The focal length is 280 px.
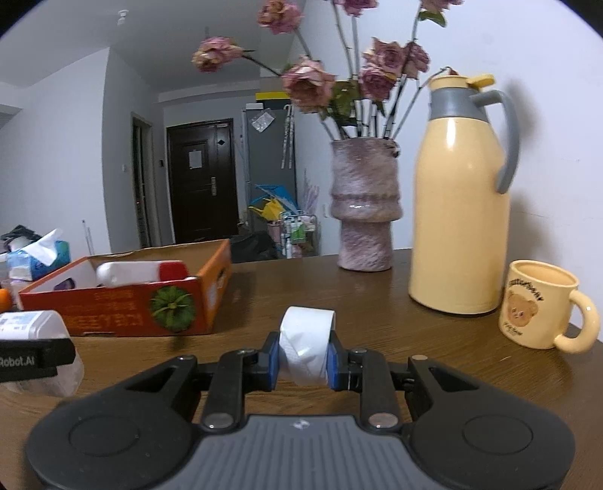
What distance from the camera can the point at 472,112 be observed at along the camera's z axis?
0.26m

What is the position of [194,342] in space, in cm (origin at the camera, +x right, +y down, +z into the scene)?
(-12.4, 8.0, 29.9)

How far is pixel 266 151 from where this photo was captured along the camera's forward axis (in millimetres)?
2829

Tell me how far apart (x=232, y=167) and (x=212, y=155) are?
0.41 metres

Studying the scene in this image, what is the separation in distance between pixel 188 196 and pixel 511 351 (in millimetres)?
4890

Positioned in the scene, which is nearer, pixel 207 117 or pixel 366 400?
pixel 366 400

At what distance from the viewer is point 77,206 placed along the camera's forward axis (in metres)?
2.12

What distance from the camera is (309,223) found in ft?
6.72

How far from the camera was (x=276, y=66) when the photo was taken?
2.98 m

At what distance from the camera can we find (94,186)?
212.6 centimetres

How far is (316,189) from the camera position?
2086mm

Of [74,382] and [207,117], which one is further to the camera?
[207,117]

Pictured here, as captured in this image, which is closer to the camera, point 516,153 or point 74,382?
point 74,382

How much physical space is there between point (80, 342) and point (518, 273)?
0.54m

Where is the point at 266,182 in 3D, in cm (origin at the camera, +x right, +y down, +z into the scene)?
(-39.4, -97.8, 293.1)

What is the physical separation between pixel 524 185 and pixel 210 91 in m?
4.75

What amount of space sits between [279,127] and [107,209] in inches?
79.36

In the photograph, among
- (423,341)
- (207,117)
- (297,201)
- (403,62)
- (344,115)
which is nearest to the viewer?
(423,341)

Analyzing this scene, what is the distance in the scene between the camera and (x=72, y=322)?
0.934 ft

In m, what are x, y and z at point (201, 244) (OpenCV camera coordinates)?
(-0.188, -0.051, 0.501)

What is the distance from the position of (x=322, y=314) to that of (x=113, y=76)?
138.43 inches

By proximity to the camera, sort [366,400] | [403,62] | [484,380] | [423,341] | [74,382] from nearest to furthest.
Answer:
[366,400] → [74,382] → [484,380] → [423,341] → [403,62]

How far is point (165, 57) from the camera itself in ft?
7.84
